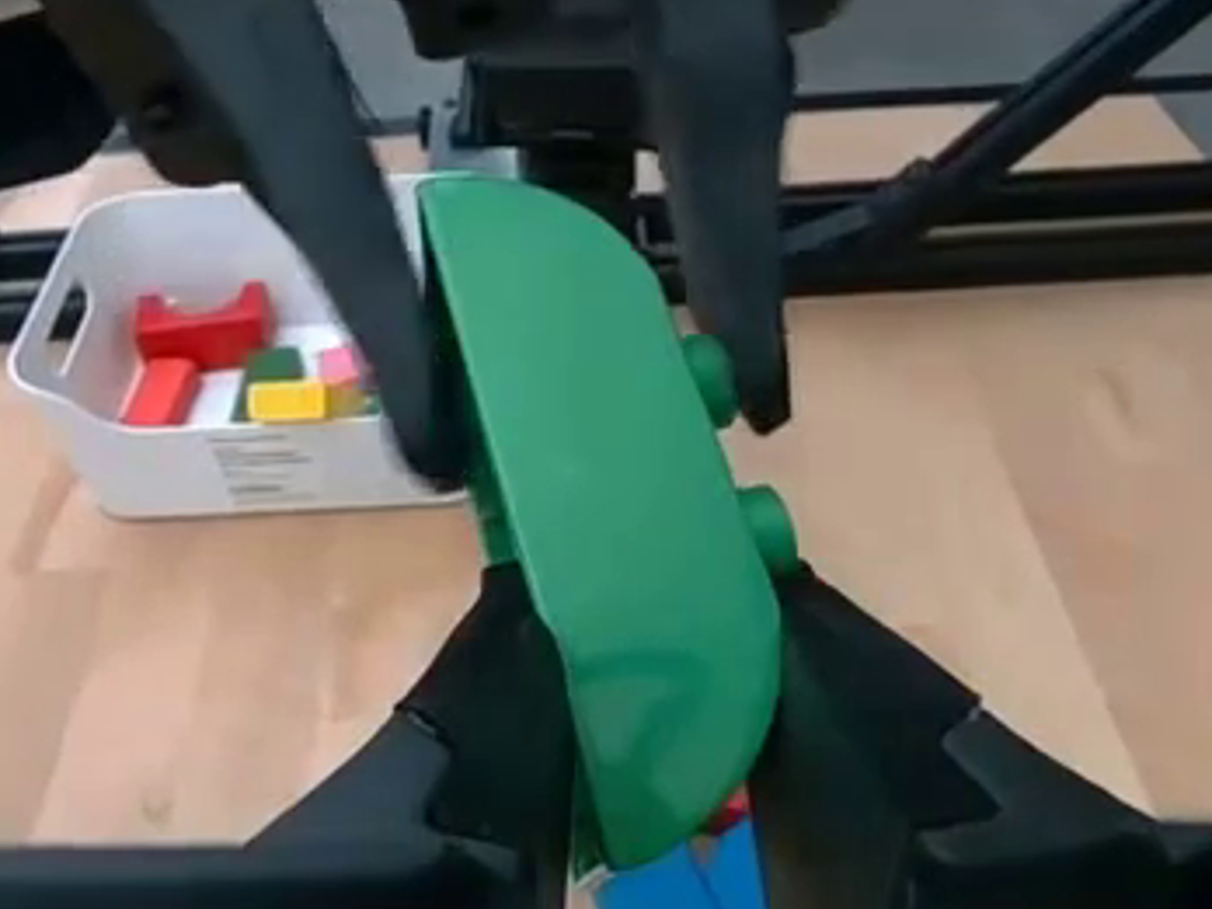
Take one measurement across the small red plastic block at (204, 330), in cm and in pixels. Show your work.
Physical span ≈ 6.2 cm
Endpoints: (138, 339), (269, 322)
Span in the image = √((269 - 138)² + (339 - 322)²) = 132 px
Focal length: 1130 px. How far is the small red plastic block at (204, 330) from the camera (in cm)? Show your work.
Depth = focal length · physical span / span in the image = 1130 · 6.2 / 132 = 53.1 cm
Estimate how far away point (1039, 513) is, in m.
0.46
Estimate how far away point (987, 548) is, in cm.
45.0
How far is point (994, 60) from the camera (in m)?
2.37
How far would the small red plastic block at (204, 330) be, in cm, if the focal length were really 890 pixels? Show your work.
Depth = focal length · physical span / span in the image = 890 · 6.2 / 132 = 41.8 cm
